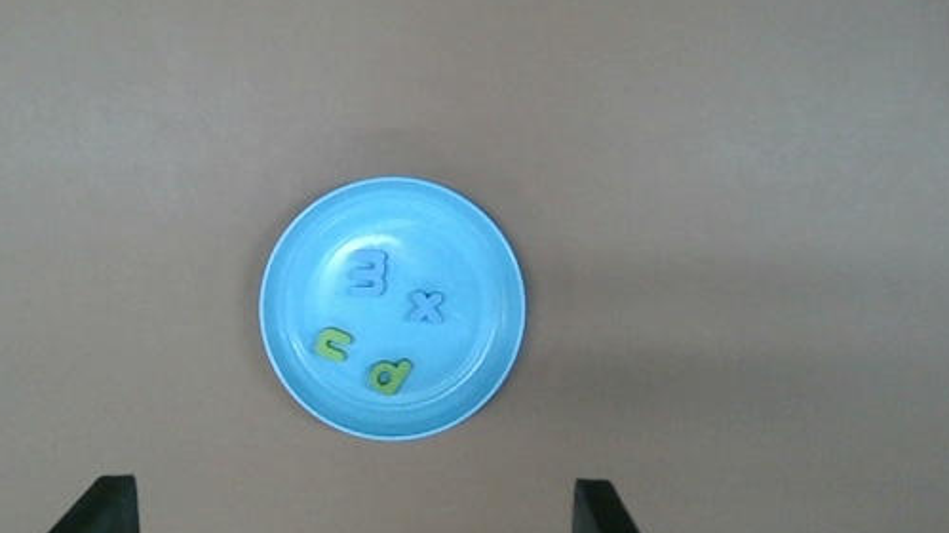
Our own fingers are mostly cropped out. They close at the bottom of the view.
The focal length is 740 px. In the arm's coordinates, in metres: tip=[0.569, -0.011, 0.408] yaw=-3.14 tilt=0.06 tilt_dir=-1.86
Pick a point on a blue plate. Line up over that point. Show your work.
Blue plate: at (392, 299)
Going straight down, the gripper lands at: (380, 308)
Gap right in the picture: about 0.010 m
Gap up in the picture: about 0.007 m
Picture right, in the arm's axes = (cos(yaw), sin(yaw)) = (cos(-3.14), sin(-3.14)) = (-1.000, -0.002)
Picture up, in the arm's axes = (-sin(yaw), cos(yaw)) = (0.002, -1.000)
Move = gap right * picture right + gap up * picture up = 0.010 * (-1.000, -0.002) + 0.007 * (0.002, -1.000) = (-0.010, -0.007) m
Goal = tip + move = (0.569, -0.011) + (-0.010, -0.007) = (0.559, -0.018) m
Distance to move = sqrt((-0.010)^2 + (-0.007)^2) = 0.012 m
Lined up already (within 0.02 m)? 0.012 < 0.02, so yes
